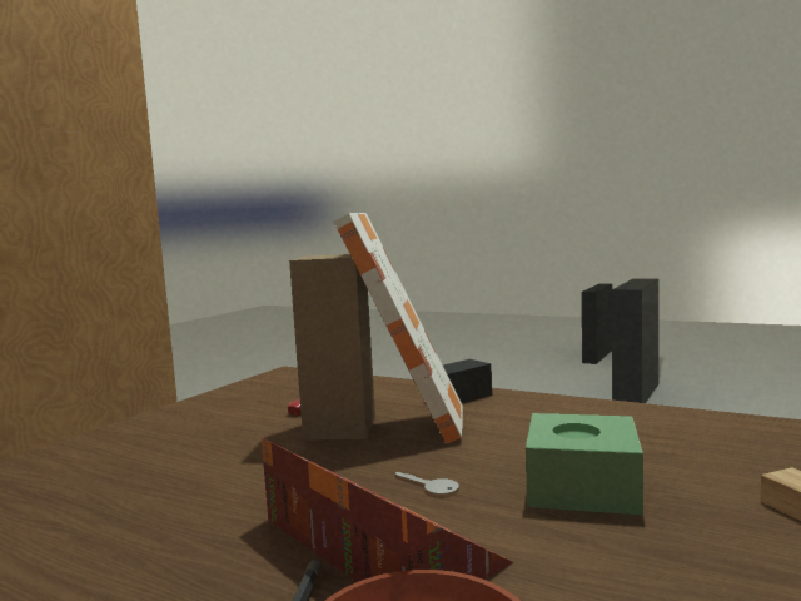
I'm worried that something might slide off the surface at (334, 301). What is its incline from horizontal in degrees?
90
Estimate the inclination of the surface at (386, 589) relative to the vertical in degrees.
24
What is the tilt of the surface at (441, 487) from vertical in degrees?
88
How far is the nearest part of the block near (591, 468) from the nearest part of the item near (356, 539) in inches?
2.2
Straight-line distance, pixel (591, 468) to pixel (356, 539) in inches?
6.3
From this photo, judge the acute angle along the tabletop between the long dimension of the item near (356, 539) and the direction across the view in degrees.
51
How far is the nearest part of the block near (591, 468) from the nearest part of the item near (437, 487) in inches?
1.9
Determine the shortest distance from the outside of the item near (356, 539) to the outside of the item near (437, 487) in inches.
1.0
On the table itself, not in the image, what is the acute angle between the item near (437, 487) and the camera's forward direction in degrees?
57
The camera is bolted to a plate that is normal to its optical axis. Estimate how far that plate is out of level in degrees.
82
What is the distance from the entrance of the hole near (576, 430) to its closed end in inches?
0.2
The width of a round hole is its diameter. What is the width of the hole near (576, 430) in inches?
1.2
